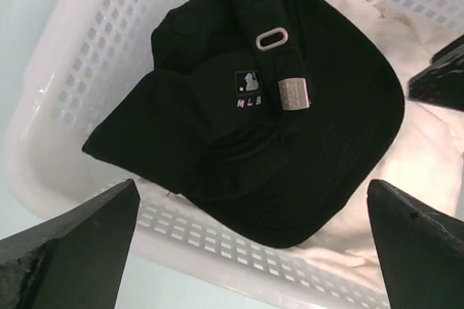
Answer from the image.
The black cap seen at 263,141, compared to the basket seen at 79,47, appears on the right side in the image.
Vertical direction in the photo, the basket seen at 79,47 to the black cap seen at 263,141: down.
